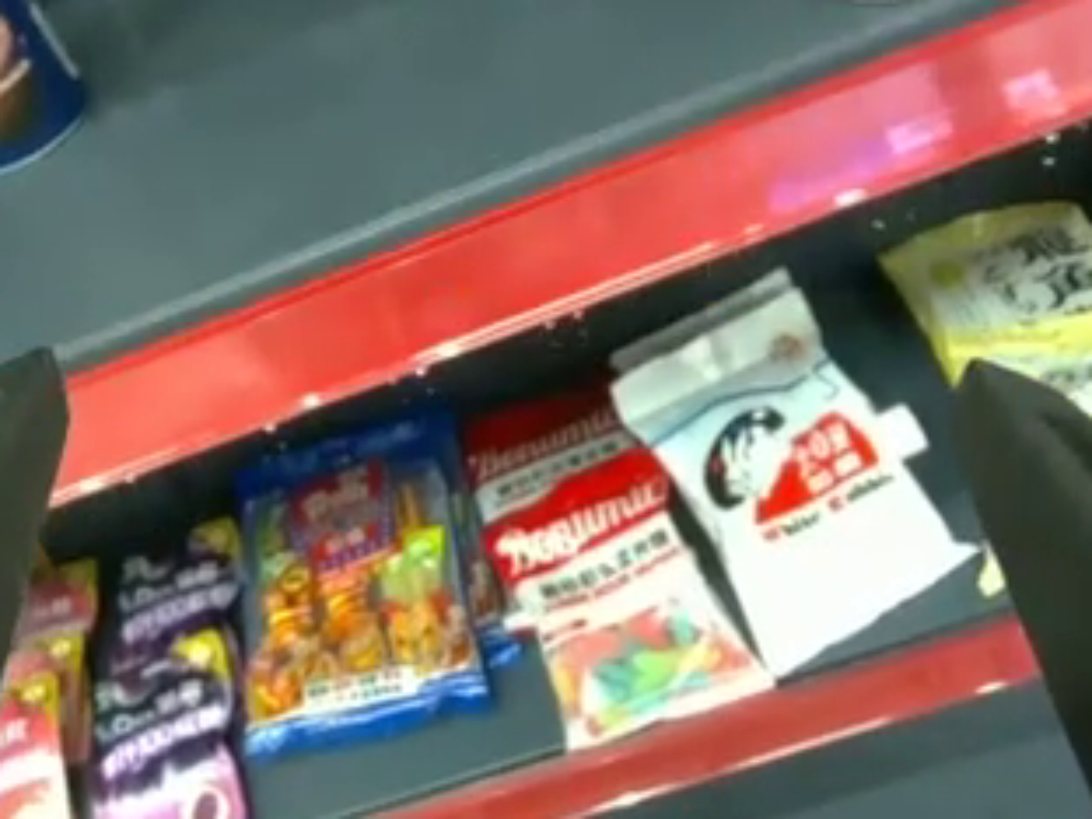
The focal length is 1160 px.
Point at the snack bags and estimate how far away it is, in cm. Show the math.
Position in the image: (358, 568)
Edge pixels: (249, 603), (479, 557)
Span in the image = √((479 − 249)² + (603 − 557)²) = 235 px
Real span ≈ 16.0 cm
Depth = focal length × real span / span in the image = 1160 × 16.0 / 235 = 79.0 cm
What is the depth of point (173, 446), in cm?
39.1
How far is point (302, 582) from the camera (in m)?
0.78
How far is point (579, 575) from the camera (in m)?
0.72
